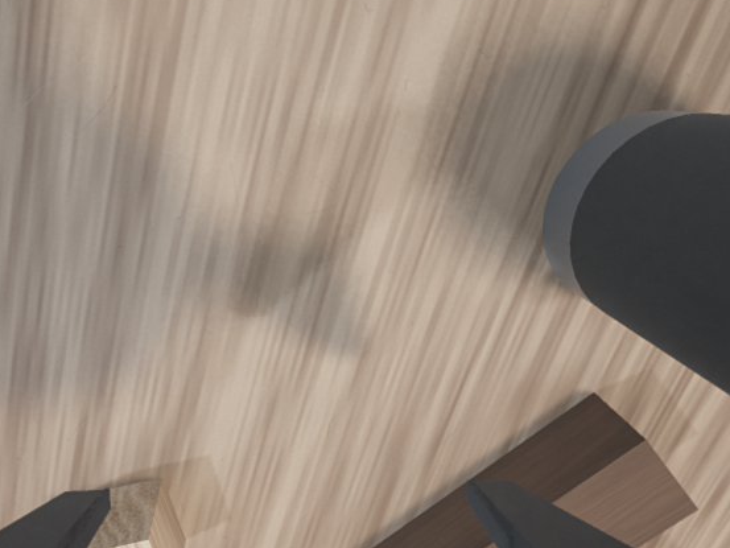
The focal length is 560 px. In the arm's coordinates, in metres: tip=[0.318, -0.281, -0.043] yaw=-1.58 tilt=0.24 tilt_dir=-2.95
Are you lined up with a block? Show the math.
Block: pixel (560, 470)
Spot straight below the gripper: (278, 364)
Gap right in the image: about 0.082 m
Gap up in the image: about -0.029 m
Image right, in the arm's axes = (cos(yaw), sin(yaw)) = (cos(-1.58), sin(-1.58)) = (-0.009, -1.000)
Image up, in the arm's axes = (-sin(yaw), cos(yaw)) = (1.000, -0.009)
Move = gap right * image right + gap up * image up = 0.082 * (-0.009, -1.000) + (-0.029) * (1.000, -0.009) = (-0.030, -0.082) m
Goal = tip + move = (0.318, -0.281) + (-0.030, -0.082) = (0.288, -0.363) m
Distance to move = sqrt((-0.030)^2 + (-0.082)^2) = 0.087 m
Lined up (within 0.02 m)? 0.087 >= 0.02, so no
